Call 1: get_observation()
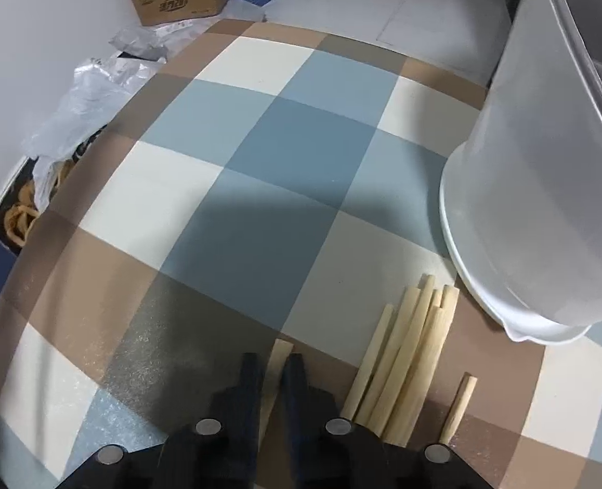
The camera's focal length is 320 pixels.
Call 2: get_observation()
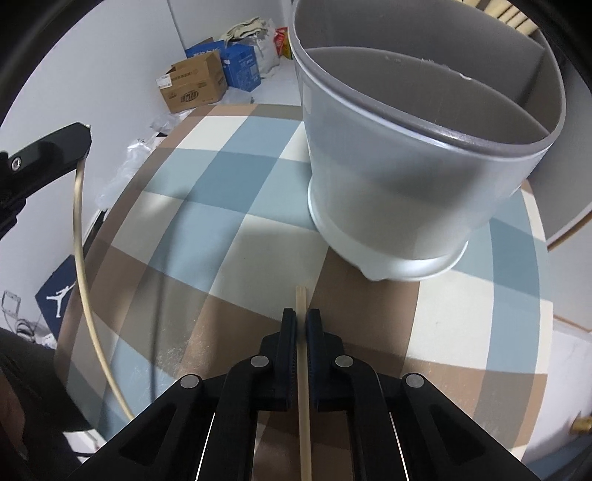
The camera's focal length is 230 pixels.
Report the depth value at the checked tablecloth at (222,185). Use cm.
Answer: 17.9cm
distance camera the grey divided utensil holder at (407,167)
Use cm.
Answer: 5.7cm
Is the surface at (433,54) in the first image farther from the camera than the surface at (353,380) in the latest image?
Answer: yes
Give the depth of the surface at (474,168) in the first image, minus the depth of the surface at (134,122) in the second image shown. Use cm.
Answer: -52.9cm
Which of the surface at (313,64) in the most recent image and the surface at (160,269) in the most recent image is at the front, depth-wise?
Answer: the surface at (313,64) in the most recent image
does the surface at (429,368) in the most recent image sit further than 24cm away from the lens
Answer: no
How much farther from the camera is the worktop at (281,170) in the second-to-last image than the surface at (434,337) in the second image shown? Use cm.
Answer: 4.6cm
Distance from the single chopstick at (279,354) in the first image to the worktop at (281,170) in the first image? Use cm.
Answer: 9.0cm
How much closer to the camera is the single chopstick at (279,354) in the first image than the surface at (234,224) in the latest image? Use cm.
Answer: 3.8cm
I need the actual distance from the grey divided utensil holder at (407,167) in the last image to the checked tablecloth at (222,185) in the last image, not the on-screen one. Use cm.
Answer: 16.0cm
